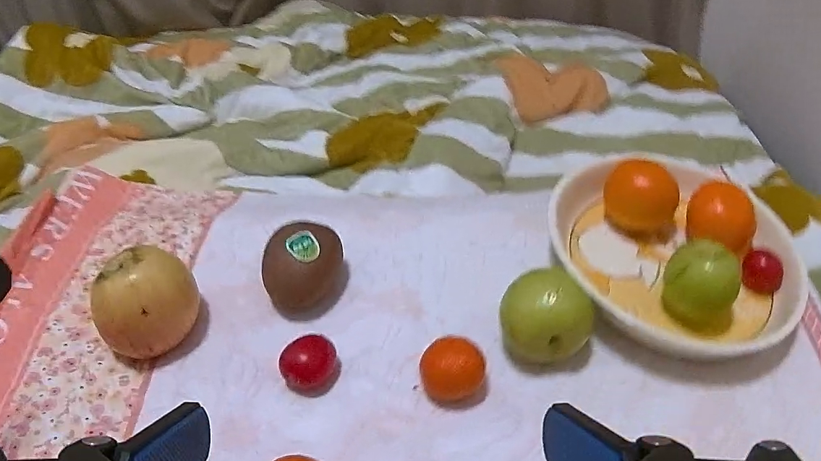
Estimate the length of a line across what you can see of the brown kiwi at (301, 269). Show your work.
True size ≈ 5.3 cm
Edge pixels: (261, 273), (344, 265)
Size in pixels = √((344 − 261)² + (273 − 265)²) = 83 px
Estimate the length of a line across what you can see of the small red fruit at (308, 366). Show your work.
True size ≈ 3.3 cm
Edge pixels: (284, 379), (336, 352)
Size in pixels = √((336 − 284)² + (379 − 352)²) = 59 px
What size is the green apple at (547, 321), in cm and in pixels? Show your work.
True size ≈ 5.6 cm
Edge pixels: (539, 268), (555, 365)
Size in pixels = √((555 − 539)² + (365 − 268)²) = 98 px
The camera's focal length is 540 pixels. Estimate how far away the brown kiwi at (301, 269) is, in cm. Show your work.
Distance from the camera = focal length × true size / size in pixels = 540 × 5.3 / 83 = 34.5 cm
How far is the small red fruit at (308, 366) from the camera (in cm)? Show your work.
Distance from the camera = focal length × true size / size in pixels = 540 × 3.3 / 59 = 30.2 cm
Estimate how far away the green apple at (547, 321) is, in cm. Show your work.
Distance from the camera = focal length × true size / size in pixels = 540 × 5.6 / 98 = 30.9 cm
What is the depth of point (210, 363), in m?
0.325
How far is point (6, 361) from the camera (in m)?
0.333
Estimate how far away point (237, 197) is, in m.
0.487
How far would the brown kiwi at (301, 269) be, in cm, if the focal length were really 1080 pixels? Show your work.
Distance from the camera = focal length × true size / size in pixels = 1080 × 5.3 / 83 = 69.0 cm
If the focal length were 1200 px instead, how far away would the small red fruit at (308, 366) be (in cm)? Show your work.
Distance from the camera = focal length × true size / size in pixels = 1200 × 3.3 / 59 = 67.1 cm
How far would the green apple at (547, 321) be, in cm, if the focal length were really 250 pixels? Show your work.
Distance from the camera = focal length × true size / size in pixels = 250 × 5.6 / 98 = 14.3 cm
